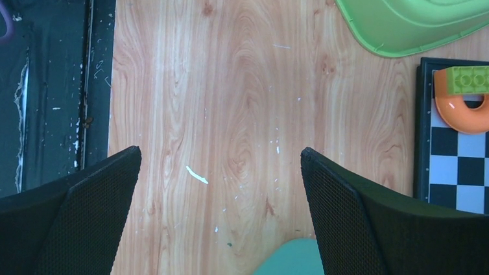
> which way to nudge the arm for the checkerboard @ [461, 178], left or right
Hmm, right.
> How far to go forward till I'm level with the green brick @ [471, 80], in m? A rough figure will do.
0.16 m ahead.
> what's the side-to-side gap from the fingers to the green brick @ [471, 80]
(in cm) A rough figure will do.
Should be 28 cm to the right.
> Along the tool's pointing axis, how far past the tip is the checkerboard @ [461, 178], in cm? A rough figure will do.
Approximately 9 cm.
